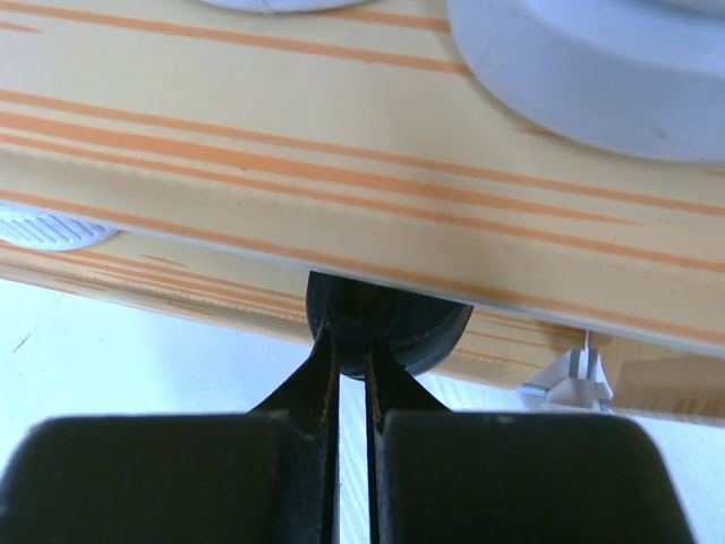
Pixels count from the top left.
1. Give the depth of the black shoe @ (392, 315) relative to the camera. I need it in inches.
About 4.9 in
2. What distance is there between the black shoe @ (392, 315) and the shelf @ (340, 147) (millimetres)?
About 63 mm
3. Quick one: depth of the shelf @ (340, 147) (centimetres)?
About 7.2 cm
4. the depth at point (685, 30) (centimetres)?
About 5.7 cm
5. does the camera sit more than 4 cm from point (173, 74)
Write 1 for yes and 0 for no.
1
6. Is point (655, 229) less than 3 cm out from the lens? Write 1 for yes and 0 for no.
0
